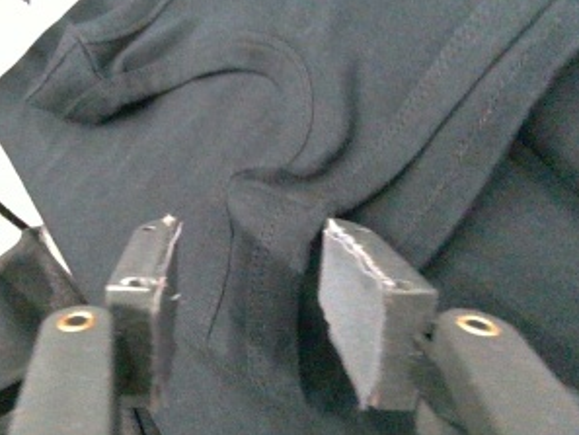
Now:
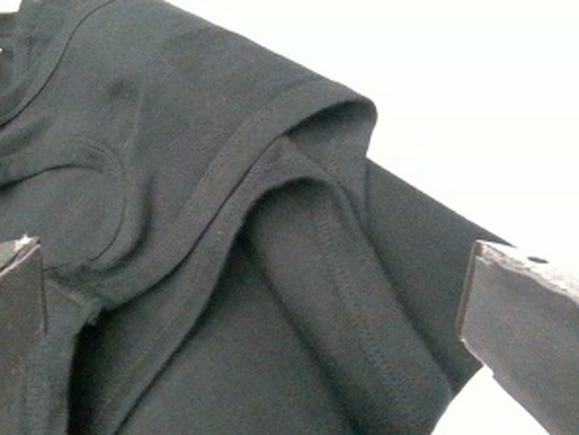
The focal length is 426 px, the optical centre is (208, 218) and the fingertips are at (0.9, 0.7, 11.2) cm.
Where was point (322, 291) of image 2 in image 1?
out of view
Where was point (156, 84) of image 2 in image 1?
out of view
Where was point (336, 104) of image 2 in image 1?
out of view
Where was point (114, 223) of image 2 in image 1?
[300, 125]
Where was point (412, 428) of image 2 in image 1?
out of view
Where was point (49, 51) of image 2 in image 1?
out of view
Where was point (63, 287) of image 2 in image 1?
[275, 187]
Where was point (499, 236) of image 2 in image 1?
out of view
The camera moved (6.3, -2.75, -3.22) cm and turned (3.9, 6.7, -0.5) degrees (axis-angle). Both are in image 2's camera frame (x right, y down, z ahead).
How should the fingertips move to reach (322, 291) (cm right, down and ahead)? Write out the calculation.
Match in image 1: out of view, so can't triangulate
Depth ≈ 15.1 cm
Right of the camera = (x − centre x) × depth / focal length = (322 − 208) × 15.1 / 426 = 4.0 cm
Down from the camera = (y − centre y) × depth / focal length = (291 − 218) × 15.1 / 426 = 2.6 cm
From the fingertips = (right, down, depth) − fingertips = (4.0, 2.6, 15.1) − (0.9, 0.7, 11.2) = (3.1, 1.9, 3.9) cm
Between the fingers? no
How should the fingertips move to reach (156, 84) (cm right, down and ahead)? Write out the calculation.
Match in image 1: out of view, so can't triangulate
Depth ≈ 20.2 cm
Right of the camera = (x − centre x) × depth / focal length = (156 − 208) × 20.2 / 426 = -2.5 cm
Down from the camera = (y − centre y) × depth / focal length = (84 − 218) × 20.2 / 426 = -6.4 cm
From the fingertips = (right, down, depth) − fingertips = (-2.5, -6.4, 20.2) − (0.9, 0.7, 11.2) = (-3.4, -7.1, 9.0) cm
Between the fingers? no
